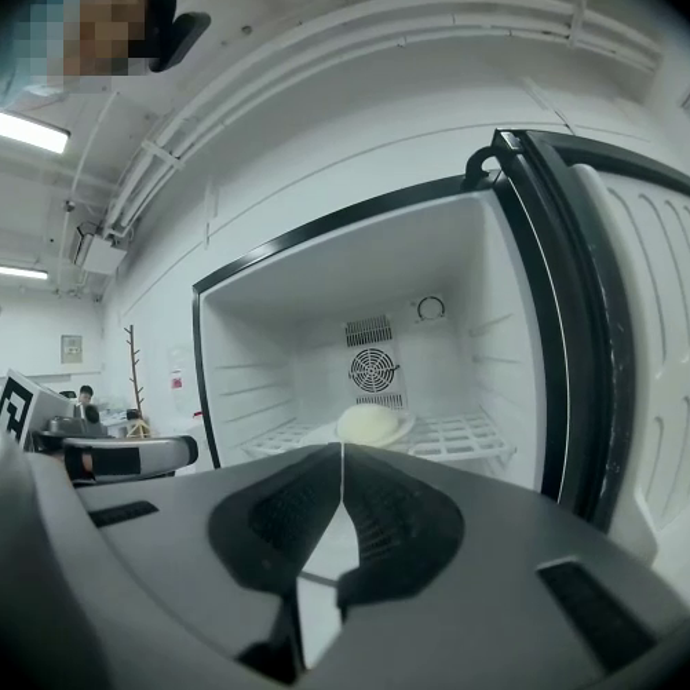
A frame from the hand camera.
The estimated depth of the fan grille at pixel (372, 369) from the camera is 37.2 cm.
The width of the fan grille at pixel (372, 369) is 7.8 cm.
